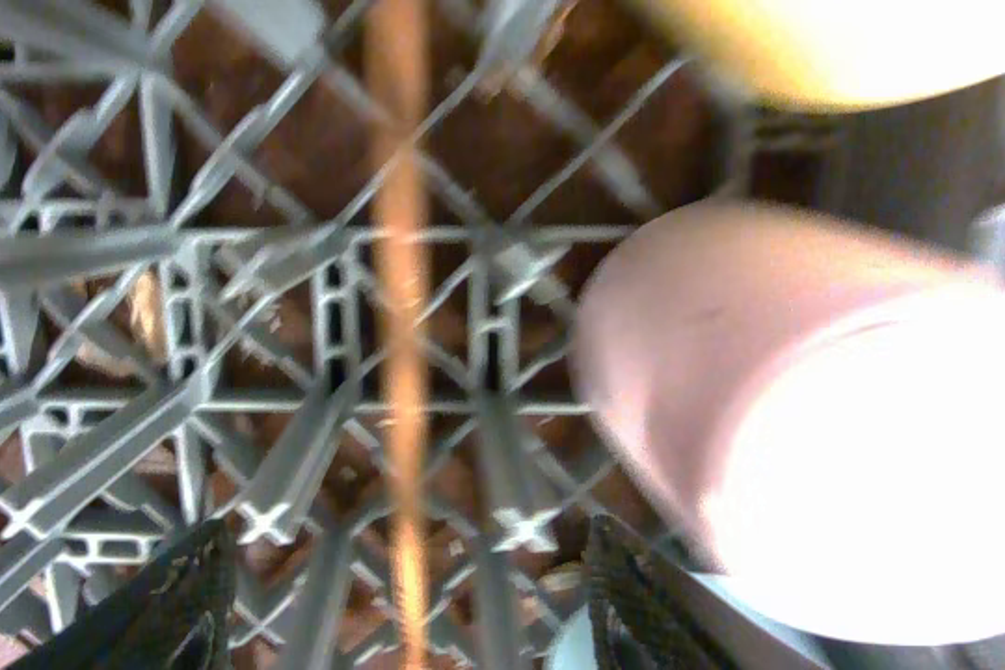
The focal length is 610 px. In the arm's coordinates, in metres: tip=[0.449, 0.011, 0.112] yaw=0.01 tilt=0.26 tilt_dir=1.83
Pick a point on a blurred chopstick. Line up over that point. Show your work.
Blurred chopstick: pixel (404, 337)
Going straight down, the gripper lands at: (432, 376)
Error right in the image ≈ -0.009 m
Error up in the image ≈ 0.013 m
Image right, in the arm's axes = (cos(yaw), sin(yaw)) = (cos(0.01), sin(0.01)) = (1.000, 0.010)
Image up, in the arm's axes = (-sin(yaw), cos(yaw)) = (-0.010, 1.000)
Move = error right × image right + error up × image up = -0.009 × (1.000, 0.010) + 0.013 × (-0.010, 1.000) = (-0.009, 0.013) m
Goal = tip + move = (0.449, 0.011) + (-0.009, 0.013) = (0.440, 0.024) m
Length of the move = √((-0.009)² + 0.013²) = 0.016 m
Already lined up (within 0.02 m)? 0.016 < 0.02, so yes
